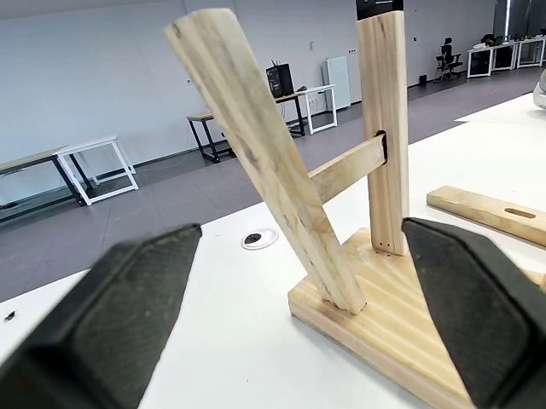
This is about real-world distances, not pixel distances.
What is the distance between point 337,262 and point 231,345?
5.42 inches

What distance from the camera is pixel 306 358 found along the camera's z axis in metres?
0.22

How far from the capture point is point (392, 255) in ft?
0.86

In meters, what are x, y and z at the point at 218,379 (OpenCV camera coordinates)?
(-0.052, 0.133, 0.214)

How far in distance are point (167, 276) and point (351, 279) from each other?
5.88 inches

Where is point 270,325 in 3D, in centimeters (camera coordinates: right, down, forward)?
(-1.1, 10.5, 25.6)

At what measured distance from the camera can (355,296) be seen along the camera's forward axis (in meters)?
0.20

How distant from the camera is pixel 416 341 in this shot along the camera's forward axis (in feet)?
0.59

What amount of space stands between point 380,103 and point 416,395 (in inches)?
8.50

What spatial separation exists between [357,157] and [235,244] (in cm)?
25.3

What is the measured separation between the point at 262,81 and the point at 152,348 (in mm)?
120

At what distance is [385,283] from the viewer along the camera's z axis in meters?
0.23

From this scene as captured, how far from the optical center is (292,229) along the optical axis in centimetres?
17.4

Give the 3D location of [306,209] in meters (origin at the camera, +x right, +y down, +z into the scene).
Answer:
(0.015, -0.006, 0.157)

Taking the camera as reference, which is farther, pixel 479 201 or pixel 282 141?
pixel 479 201

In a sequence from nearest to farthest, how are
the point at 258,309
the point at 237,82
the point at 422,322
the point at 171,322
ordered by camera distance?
1. the point at 171,322
2. the point at 237,82
3. the point at 422,322
4. the point at 258,309

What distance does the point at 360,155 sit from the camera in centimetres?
20.1

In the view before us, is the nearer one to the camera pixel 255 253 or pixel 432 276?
pixel 432 276

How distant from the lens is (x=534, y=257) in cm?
25.3

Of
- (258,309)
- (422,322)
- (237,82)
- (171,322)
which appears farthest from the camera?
(258,309)

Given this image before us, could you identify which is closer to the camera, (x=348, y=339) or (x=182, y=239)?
(x=182, y=239)

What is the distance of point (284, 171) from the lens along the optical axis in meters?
0.14
